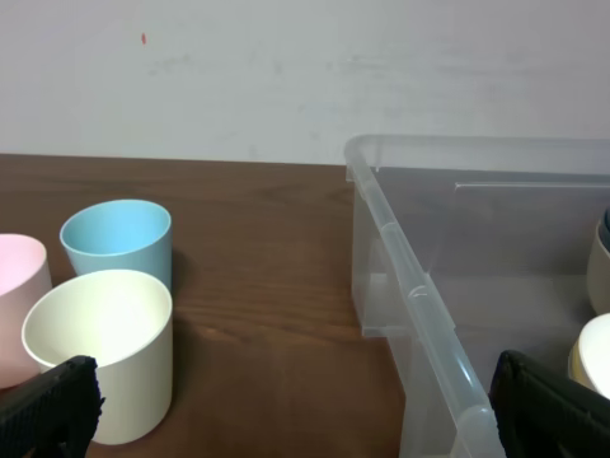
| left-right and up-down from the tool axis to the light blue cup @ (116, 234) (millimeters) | 140 left, 80 down |
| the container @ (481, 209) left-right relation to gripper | right |
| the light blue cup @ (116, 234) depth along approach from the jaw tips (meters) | 0.230 |
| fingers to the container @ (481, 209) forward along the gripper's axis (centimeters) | 25.6 |
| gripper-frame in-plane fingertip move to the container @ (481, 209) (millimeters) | 167 right, 68 down |
